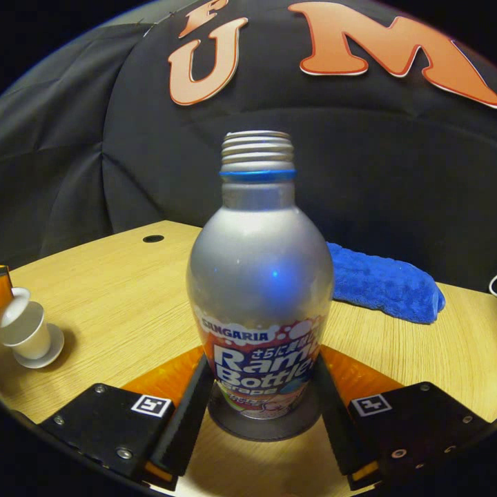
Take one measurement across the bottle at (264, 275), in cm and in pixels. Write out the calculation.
Real size ≈ 5.5 cm
Edges: (186, 275), (333, 275)
Size in the image = 333 − 186 = 147 px
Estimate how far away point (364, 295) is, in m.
0.253
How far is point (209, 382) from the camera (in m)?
0.107
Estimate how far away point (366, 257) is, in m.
0.311
